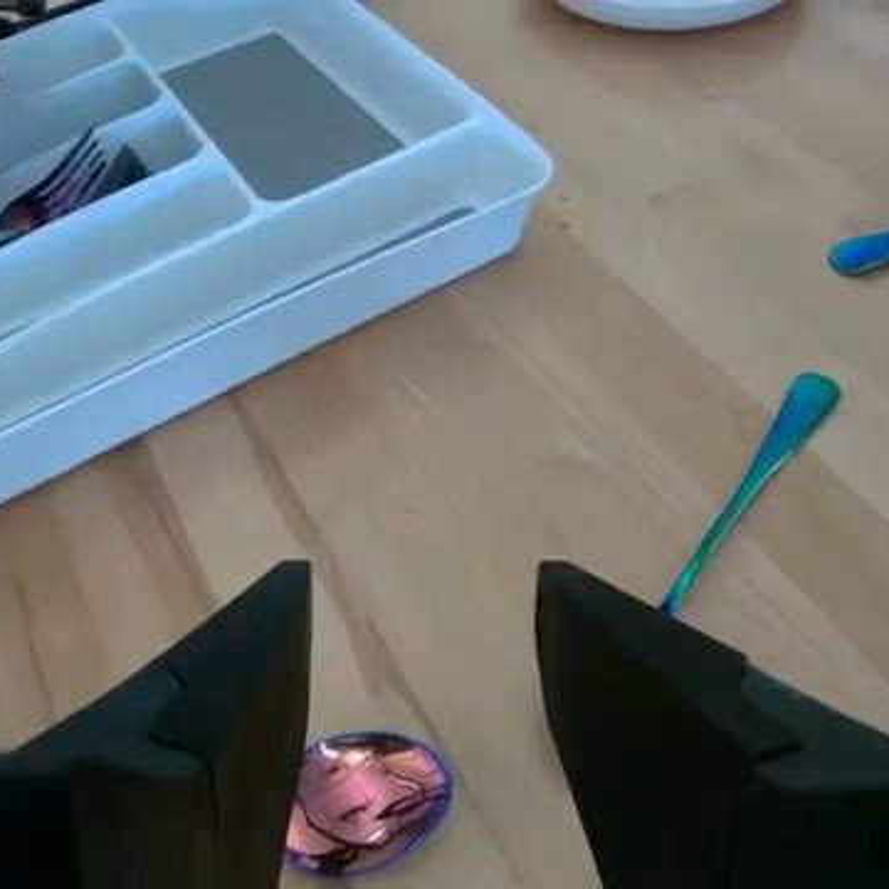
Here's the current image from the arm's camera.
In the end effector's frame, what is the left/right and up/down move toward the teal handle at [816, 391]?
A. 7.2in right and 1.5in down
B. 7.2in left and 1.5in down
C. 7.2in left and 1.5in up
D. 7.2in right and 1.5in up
A.
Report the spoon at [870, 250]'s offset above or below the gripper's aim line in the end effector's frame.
0.5in up.
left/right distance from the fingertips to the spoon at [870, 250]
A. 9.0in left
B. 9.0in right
B.
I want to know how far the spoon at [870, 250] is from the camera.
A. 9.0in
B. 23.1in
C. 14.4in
C.
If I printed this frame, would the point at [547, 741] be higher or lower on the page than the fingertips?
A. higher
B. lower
B.
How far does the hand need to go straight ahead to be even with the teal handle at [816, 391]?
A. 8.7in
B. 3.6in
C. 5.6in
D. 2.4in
A.
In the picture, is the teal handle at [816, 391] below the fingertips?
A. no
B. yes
A.
